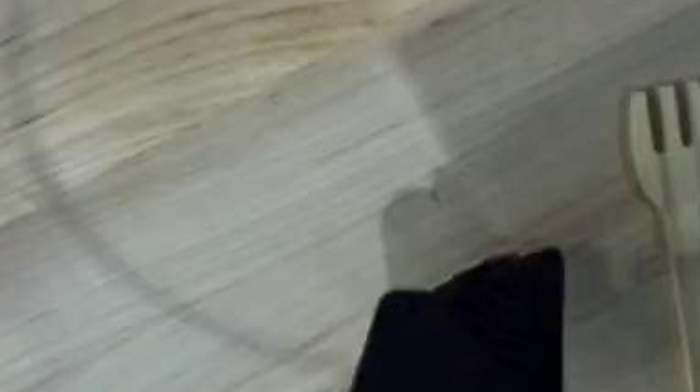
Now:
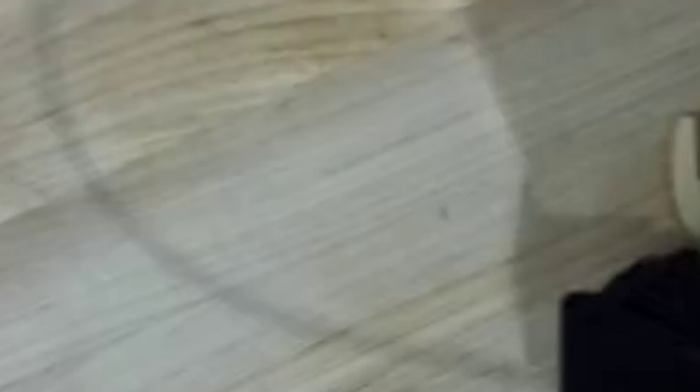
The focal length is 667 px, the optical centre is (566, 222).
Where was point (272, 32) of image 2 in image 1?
[260, 24]
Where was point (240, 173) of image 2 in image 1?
[233, 166]
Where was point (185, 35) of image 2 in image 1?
[174, 31]
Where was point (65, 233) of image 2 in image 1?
[56, 238]
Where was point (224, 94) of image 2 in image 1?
[214, 88]
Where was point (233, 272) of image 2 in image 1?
[229, 268]
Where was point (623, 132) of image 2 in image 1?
[607, 106]
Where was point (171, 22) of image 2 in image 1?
[159, 19]
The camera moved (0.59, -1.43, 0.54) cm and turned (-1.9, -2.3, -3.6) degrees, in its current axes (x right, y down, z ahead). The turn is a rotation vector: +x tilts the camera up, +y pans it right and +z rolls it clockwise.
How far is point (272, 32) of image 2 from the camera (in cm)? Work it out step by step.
Match in image 1: (260, 24)
Lens distortion: small
Corrected for the turn = (260, 24) rotated by (1.9, 2.3, 3.6) degrees = (302, -15)
Shift in y = -15 - 32 = -47 px
Pixels from centre = -15 - 222 = -237 px
Depth = (focal length * move down - pixels from centre * move ahead) / shift = (667 * (-1.43) - (-237) * 0.54) / (-47) = (-953.81 - (-127.98)) / (-47) = -825.83 / (-47) = 17.6 cm
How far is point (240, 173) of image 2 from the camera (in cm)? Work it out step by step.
Match in image 1: (233, 166)
Lens distortion: small
Corrected for the turn = (233, 166) rotated by (1.9, 2.3, 3.6) degrees = (269, 125)
Shift in y = 125 - 173 = -48 px
Pixels from centre = 125 - 222 = -97 px
Depth = (focal length * move down - pixels from centre * move ahead) / shift = (667 * (-1.43) - (-97) * 0.54) / (-48) = (-953.81 - (-52.38)) / (-48) = -901.43 / (-48) = 18.8 cm
